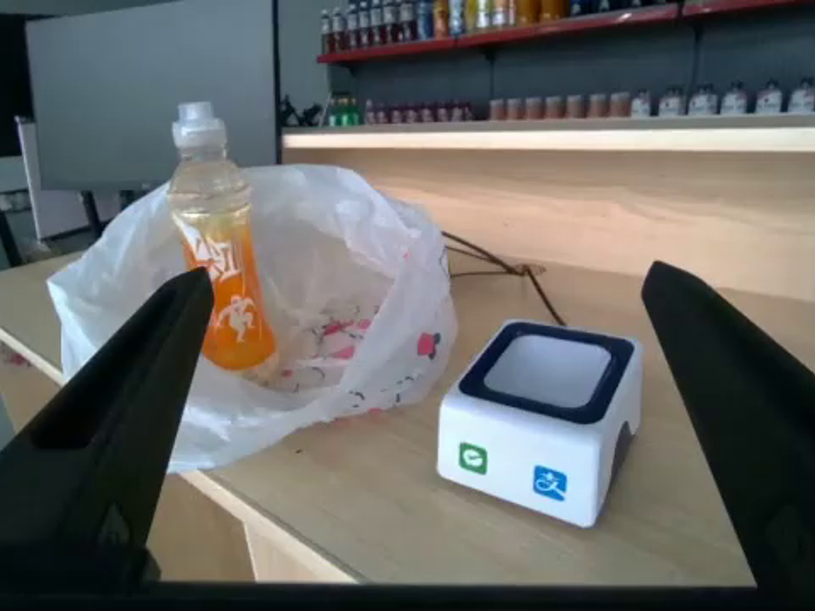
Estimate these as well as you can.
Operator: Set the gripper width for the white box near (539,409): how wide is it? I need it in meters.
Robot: 0.107 m
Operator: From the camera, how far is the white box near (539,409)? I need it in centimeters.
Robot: 31.9 cm
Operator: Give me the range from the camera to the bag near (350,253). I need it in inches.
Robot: 22.1 in
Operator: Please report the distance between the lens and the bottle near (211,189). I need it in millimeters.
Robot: 429 mm
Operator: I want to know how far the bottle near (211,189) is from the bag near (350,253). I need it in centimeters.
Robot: 16.9 cm
